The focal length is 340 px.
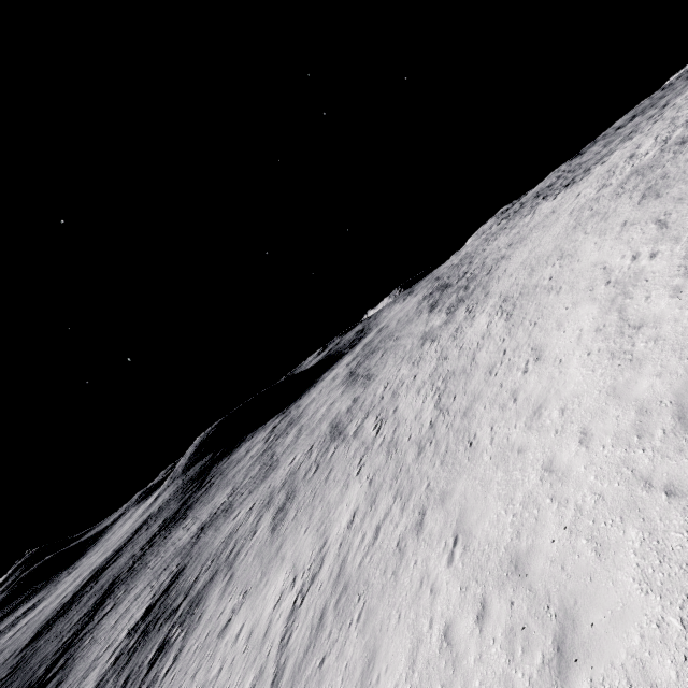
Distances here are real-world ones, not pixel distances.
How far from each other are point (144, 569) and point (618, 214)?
57990mm

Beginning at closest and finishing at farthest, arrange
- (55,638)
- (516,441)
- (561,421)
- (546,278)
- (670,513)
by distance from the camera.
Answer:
(670,513), (561,421), (516,441), (546,278), (55,638)

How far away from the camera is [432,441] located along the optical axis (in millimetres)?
14828

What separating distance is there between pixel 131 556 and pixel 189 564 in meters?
28.6

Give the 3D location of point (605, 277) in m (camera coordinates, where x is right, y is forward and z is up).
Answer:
(9.01, 11.84, 2.27)

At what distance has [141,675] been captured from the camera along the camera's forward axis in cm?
2339

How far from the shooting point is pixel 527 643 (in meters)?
5.82

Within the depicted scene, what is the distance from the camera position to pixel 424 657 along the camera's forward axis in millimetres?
7609

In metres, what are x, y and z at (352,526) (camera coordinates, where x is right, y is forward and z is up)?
(0.37, 15.77, -8.35)

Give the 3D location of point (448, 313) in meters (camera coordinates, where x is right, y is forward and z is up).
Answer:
(9.58, 31.44, 2.80)

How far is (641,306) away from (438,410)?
30.6ft

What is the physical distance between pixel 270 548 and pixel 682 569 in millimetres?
22722

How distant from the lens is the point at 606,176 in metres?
23.4

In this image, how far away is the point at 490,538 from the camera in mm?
8188

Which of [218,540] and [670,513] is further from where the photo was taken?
[218,540]

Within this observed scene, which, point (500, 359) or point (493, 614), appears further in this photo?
point (500, 359)

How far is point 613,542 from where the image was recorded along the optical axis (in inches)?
221

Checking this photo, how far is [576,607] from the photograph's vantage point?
5.48 m

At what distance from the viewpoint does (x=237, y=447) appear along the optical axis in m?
72.6

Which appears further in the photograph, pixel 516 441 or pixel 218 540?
pixel 218 540

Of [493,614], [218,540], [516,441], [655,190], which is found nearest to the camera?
[493,614]

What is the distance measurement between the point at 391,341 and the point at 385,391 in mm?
17597

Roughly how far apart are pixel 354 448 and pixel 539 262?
53.8 feet
